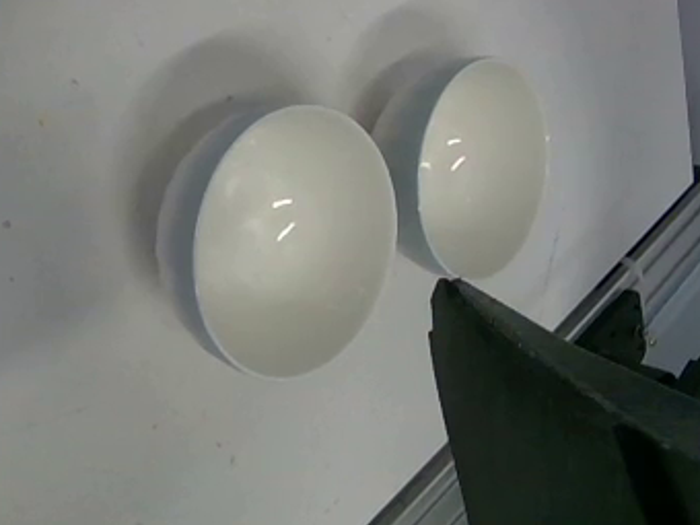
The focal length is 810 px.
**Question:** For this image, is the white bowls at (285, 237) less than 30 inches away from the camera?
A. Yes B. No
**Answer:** A.

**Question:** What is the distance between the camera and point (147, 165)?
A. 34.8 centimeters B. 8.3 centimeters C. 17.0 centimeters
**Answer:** A.

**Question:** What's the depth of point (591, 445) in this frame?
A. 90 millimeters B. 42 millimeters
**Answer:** A.

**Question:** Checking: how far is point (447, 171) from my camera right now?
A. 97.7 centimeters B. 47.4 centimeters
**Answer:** B.

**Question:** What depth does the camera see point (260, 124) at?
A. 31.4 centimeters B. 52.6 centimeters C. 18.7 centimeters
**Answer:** A.

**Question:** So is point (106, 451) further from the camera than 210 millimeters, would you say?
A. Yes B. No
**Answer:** A.

